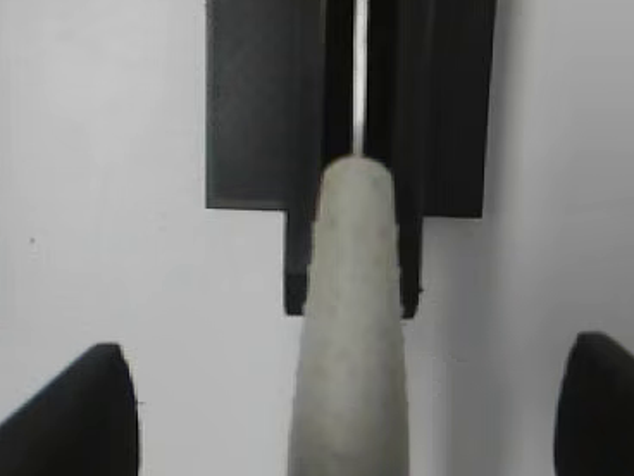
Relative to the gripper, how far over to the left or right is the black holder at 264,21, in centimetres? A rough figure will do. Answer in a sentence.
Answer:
The lateral offset of the black holder at 264,21 from the gripper fingertips is 2 cm to the left.
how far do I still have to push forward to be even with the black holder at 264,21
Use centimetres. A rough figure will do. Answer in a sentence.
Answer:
The forward offset of the black holder at 264,21 from the gripper's fingertips along the gripper's axis is 13 cm.
